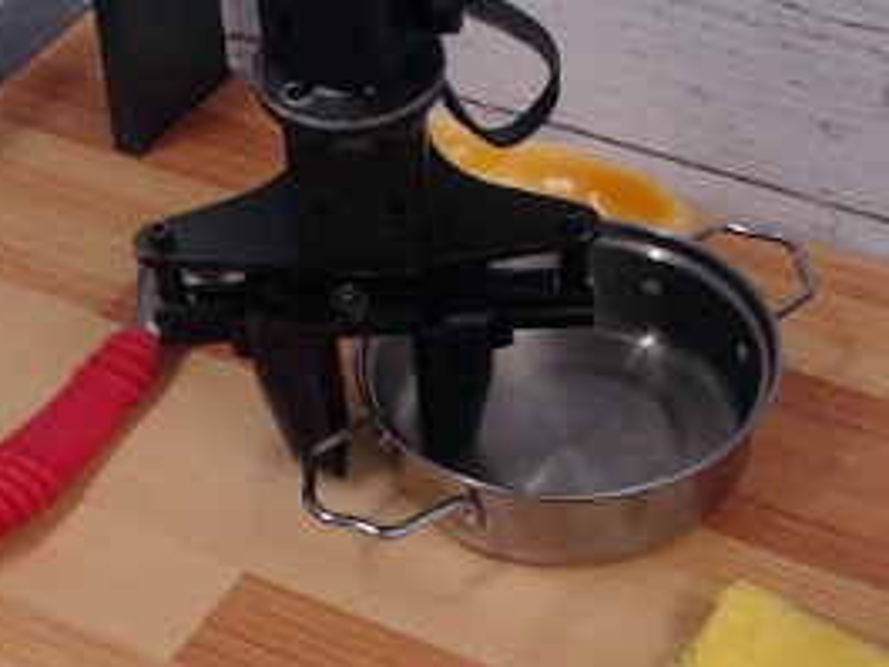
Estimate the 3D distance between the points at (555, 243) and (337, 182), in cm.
5.1
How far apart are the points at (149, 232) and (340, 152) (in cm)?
5.6
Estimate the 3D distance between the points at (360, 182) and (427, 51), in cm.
3.0
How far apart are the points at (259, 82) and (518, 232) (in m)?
0.068
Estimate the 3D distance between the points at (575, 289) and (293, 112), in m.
0.086
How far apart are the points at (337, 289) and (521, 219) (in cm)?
4.6
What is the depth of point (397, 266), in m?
0.442
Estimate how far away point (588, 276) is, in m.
0.465
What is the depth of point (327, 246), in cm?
43.9
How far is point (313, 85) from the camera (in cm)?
41.0
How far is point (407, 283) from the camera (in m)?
0.465
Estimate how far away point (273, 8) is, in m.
0.399
